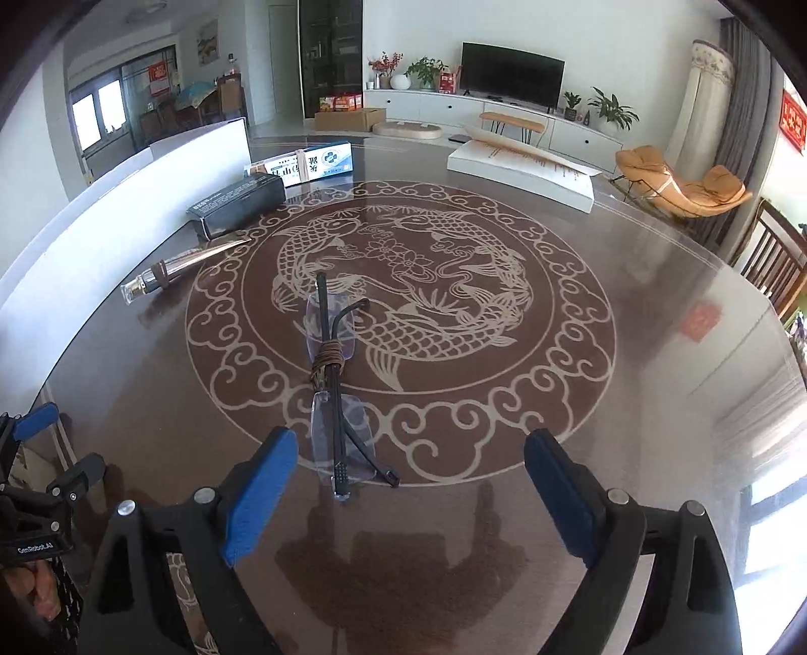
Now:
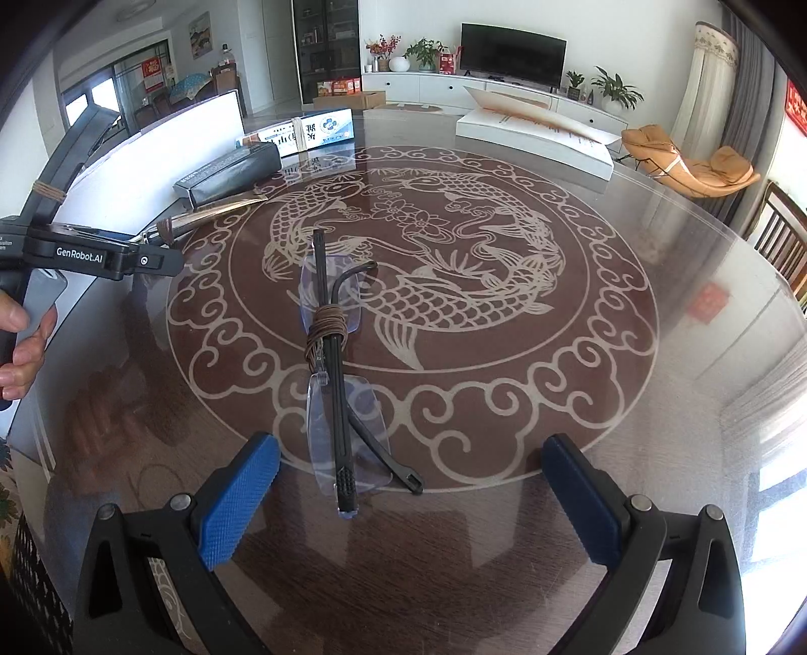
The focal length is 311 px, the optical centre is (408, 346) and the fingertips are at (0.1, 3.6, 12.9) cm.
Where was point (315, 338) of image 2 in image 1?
[319, 365]
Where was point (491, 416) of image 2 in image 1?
[455, 430]
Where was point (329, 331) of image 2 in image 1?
[330, 361]
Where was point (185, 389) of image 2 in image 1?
[207, 401]
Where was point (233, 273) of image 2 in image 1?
[246, 301]
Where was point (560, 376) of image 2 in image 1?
[516, 398]
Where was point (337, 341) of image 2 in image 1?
[336, 369]
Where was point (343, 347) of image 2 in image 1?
[340, 373]
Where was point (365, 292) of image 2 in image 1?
[359, 326]
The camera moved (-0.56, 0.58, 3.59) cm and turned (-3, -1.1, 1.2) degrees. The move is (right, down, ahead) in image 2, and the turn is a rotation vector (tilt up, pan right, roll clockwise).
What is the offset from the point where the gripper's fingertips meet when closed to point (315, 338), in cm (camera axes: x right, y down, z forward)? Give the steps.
In image 1: (319, 365)
Lens distortion: too large to triangulate
Estimated depth ≈ 11.6 cm
Right of the camera = (x − centre x) × depth ÷ focal length = (315 − 408) × 11.6 ÷ 311 = -3.5 cm
Down from the camera = (y − centre y) × depth ÷ focal length = (338 − 346) × 11.6 ÷ 311 = -0.3 cm
From the fingertips = (right, down, depth) − fingertips = (-3.5, -0.3, 11.6) − (0.1, 3.6, 12.9) = (-3.6, -3.9, -1.3) cm
Would the fingertips close on that exact spot? no
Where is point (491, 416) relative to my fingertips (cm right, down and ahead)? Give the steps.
In image 1: (455, 430)
Lens distortion: small
With the camera's turn undone = (455, 430) rotated by (3, 1.1, -1.2) degrees = (462, 412)
Disparity in x = 462 − 491 = -29 px
Pixels from centre = 462 − 408 = 54 px
Depth = (focal length × move right − pixels from centre × move ahead) ÷ disparity = (311 × (-0.56) − 54 × 3.59) ÷ (-29) = (-174.16 − 193.86) ÷ (-29) = -368.02 ÷ (-29) = 12.7 cm
Right of the camera ≈ 3.5 cm
Down from the camera ≈ 3.0 cm
From the fingertips = (right, down, depth) − fingertips = (3.5, 3.0, 12.7) − (0.1, 3.6, 12.9) = (3.4, -0.6, -0.2) cm
Would the fingertips close on that exact spot? maybe
